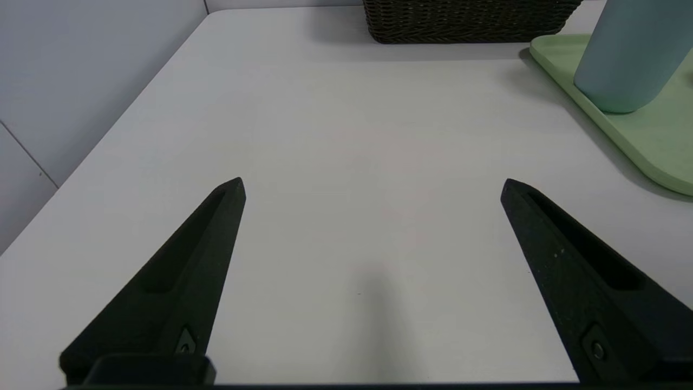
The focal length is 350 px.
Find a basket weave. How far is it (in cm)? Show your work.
Pixel: (405, 20)
Edges: (367, 21), (564, 21)
Span in pixels = 564 - 367 = 197 px
Real span ≈ 23.2 cm
Distance = focal length × real span / span in pixels = 350 × 23.2 / 197 = 41.2 cm
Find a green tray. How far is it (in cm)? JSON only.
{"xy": [651, 131], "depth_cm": 28.8}
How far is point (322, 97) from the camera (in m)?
0.353
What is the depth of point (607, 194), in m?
0.243
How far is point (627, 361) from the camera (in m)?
0.068
